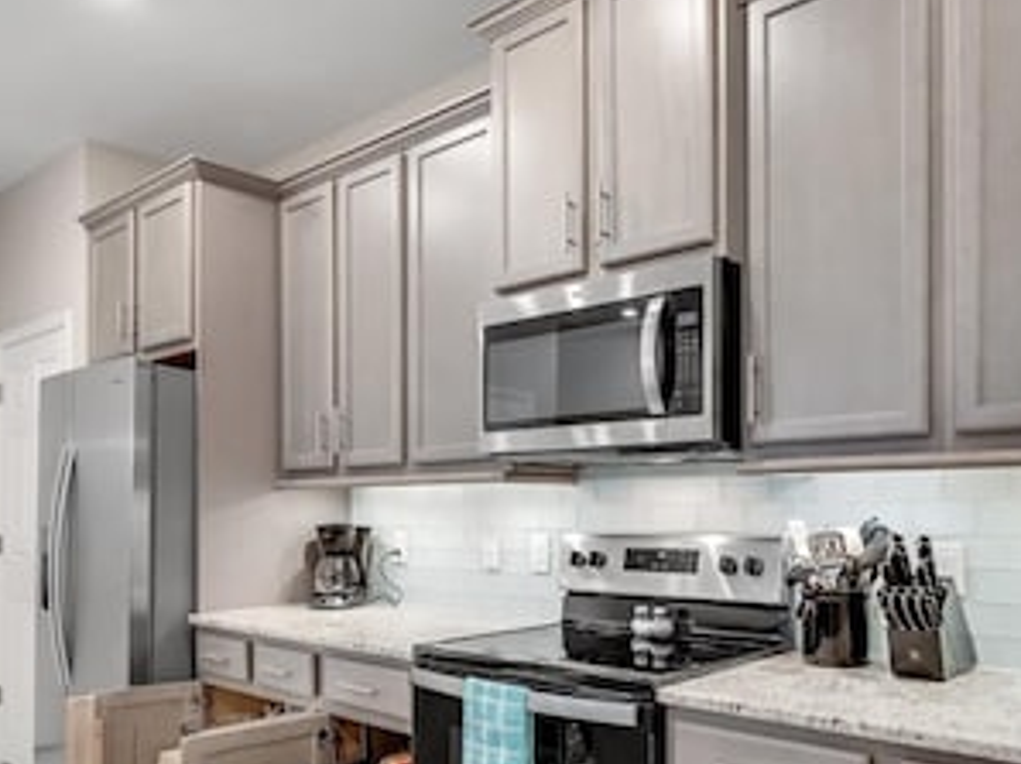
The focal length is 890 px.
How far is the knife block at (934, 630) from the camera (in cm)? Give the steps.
Endpoints: (919, 585), (936, 682)
Physical size ≈ 19.9 cm
Size in pixels = √((936 − 919)² + (682 − 585)²) = 98 px
Depth = focal length × physical size ÷ size in pixels = 890 × 19.9 ÷ 98 = 180.7 cm
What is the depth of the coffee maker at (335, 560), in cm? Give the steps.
Endpoints: (339, 523), (339, 608)
Physical size ≈ 32.0 cm
Size in pixels = 608 − 523 = 85 px
Depth = focal length × physical size ÷ size in pixels = 890 × 32.0 ÷ 85 = 335.1 cm
